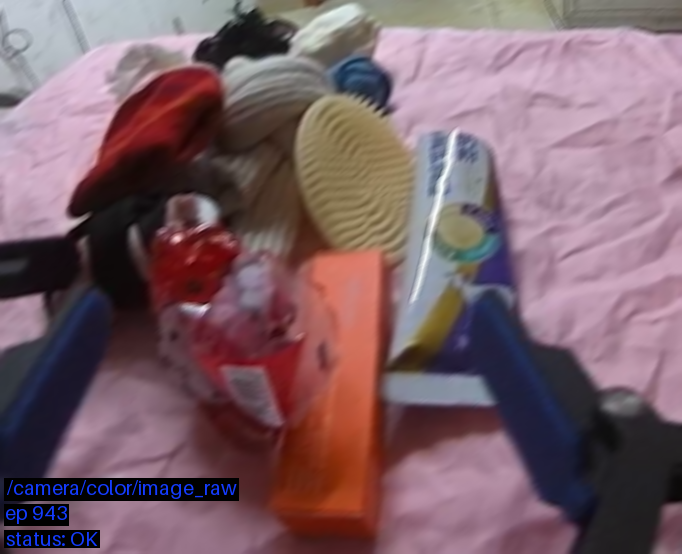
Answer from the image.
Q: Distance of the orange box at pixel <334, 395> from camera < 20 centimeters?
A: Yep.
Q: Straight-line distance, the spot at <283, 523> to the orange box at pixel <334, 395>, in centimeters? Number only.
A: 4.1
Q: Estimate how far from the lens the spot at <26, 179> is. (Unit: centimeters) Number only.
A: 29.3
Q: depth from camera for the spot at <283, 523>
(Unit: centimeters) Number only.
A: 13.9
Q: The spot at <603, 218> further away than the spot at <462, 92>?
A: Nope.
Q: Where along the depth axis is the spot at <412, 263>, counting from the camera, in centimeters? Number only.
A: 17.5
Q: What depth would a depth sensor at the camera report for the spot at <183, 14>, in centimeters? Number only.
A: 181.2
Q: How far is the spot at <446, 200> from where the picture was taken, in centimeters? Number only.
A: 18.6
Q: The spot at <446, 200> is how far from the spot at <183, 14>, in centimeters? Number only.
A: 200.9
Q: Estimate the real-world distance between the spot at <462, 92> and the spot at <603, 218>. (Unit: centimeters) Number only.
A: 11.7
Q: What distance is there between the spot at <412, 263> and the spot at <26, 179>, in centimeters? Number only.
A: 25.9
